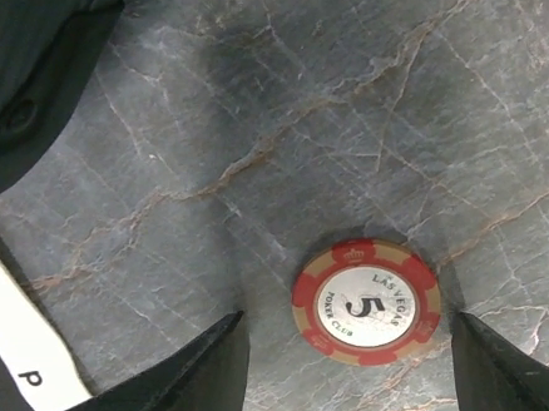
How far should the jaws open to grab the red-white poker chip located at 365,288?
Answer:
around 39 mm
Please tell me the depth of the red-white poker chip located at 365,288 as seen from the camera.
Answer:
around 142 mm
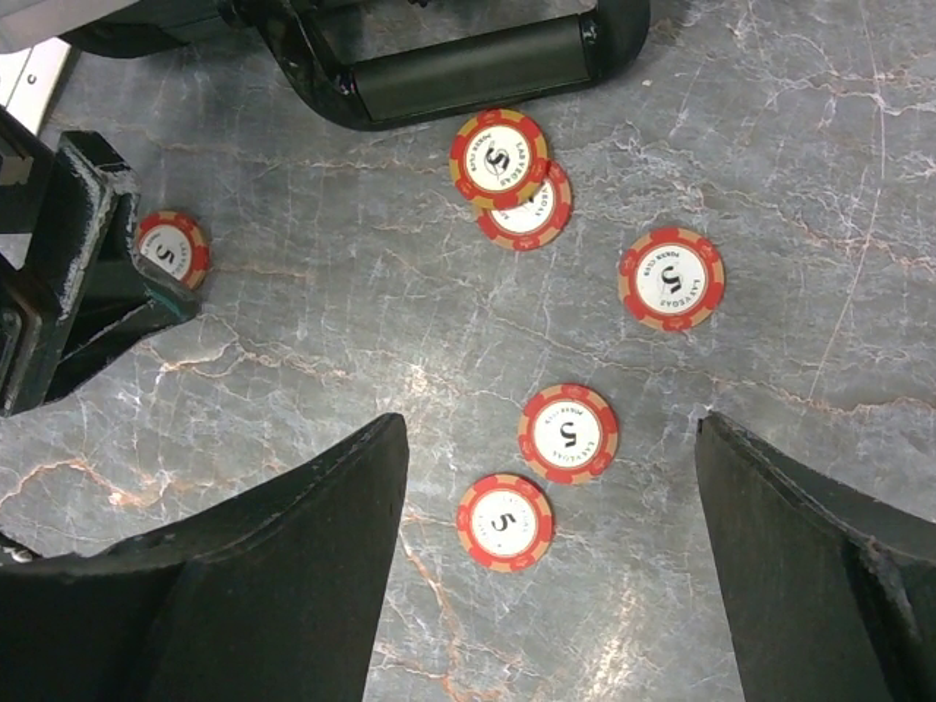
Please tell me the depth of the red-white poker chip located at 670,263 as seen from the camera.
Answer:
around 243 mm
